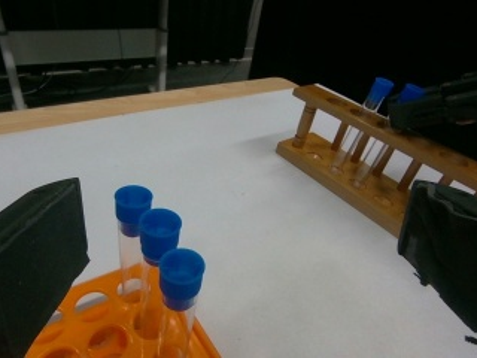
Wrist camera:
(1) Edge to edge, how wide is the blue cap at 182,264? Give it in cm. Tell me briefly.
Solution: About 1.4 centimetres, judging by the image.
